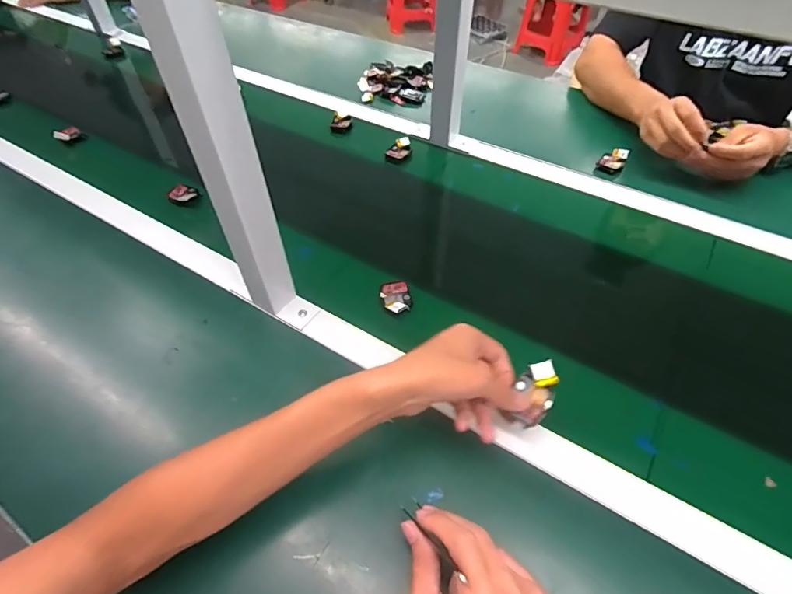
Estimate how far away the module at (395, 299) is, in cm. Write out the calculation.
Endpoints: (397, 281), (397, 314)
Actual span ≈ 4.2 cm
Apparent span = 314 − 281 = 33 px
Focal length ≈ 450 px
Depth = focal length × actual span ÷ apparent span = 450 × 4.2 ÷ 33 = 57.3 cm
